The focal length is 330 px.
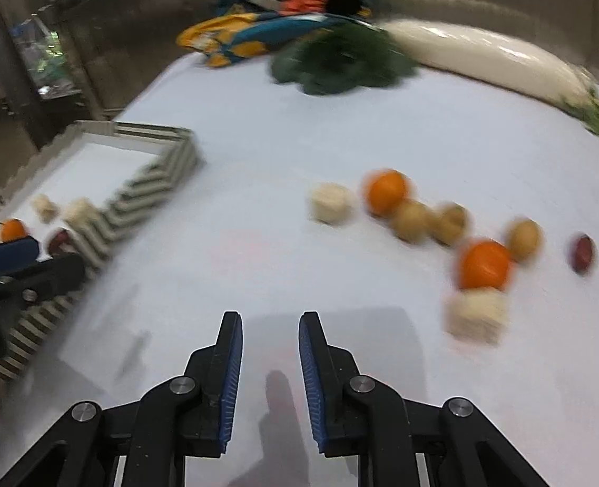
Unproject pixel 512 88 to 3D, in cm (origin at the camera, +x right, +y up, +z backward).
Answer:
(27.4, 19.1, -31.1)

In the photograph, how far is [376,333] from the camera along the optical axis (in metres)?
0.161

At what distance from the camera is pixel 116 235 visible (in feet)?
0.696

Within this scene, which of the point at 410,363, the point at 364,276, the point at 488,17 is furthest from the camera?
the point at 488,17

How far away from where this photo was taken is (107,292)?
0.641ft

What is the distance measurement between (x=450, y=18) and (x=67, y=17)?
3.656ft

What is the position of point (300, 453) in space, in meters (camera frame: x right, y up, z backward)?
(0.003, -0.096, -0.127)

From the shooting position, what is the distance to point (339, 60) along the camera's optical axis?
0.337 m

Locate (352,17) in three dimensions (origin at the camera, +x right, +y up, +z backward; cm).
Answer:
(9.7, 37.0, -43.8)

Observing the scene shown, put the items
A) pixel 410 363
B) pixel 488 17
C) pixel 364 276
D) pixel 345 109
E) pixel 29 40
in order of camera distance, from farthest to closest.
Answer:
pixel 29 40 → pixel 488 17 → pixel 345 109 → pixel 364 276 → pixel 410 363

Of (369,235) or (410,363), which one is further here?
(369,235)

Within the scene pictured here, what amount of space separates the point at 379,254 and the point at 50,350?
0.754ft

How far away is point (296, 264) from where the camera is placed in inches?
7.69

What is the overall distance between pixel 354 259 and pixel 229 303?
78mm

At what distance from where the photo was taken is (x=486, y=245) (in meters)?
0.155

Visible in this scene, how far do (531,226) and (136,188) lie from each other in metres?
0.269

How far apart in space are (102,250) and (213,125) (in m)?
0.184

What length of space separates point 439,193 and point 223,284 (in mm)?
162

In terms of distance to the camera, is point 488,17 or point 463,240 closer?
point 463,240

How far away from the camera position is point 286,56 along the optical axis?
0.357 meters

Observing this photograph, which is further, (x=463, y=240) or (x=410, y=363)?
(x=463, y=240)

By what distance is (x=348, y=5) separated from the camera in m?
0.434

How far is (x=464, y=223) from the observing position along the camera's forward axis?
177mm
